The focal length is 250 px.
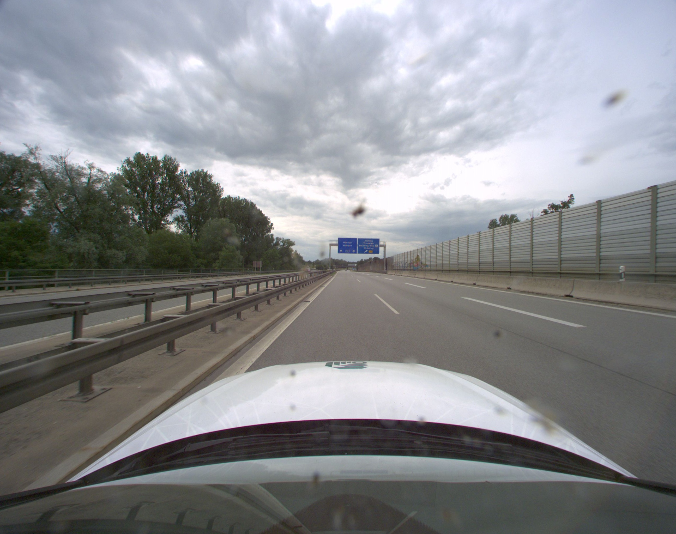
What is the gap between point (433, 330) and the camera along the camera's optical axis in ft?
19.9

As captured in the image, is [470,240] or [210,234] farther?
[210,234]

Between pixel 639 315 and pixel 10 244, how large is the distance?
44.1 m

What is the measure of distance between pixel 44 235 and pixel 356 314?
36555mm

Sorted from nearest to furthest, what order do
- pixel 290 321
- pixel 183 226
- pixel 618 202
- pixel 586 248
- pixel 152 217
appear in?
1. pixel 290 321
2. pixel 618 202
3. pixel 586 248
4. pixel 152 217
5. pixel 183 226

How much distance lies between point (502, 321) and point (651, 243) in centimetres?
794

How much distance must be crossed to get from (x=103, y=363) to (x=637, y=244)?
52.3 feet

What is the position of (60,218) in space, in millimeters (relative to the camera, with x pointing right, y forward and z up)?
(-38609, 34573, 6404)

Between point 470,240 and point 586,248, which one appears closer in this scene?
point 586,248

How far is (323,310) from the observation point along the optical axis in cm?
911

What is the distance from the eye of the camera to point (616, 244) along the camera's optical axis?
10.7 m

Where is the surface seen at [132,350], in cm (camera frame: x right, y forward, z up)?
(-245, 295, -98)

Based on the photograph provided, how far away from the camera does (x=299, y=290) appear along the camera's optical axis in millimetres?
15663

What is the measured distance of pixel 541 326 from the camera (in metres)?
6.34

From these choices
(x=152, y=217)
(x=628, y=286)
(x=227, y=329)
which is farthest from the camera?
(x=152, y=217)

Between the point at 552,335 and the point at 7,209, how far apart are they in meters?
67.1

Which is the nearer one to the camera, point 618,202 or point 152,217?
point 618,202

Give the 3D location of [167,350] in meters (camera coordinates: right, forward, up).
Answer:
(-2.95, 4.26, -1.41)

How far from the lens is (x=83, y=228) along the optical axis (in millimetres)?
40267

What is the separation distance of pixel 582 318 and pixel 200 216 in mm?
88299

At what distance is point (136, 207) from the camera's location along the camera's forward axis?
141 ft

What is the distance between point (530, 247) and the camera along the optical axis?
15.6 m

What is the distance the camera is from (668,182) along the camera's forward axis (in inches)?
354
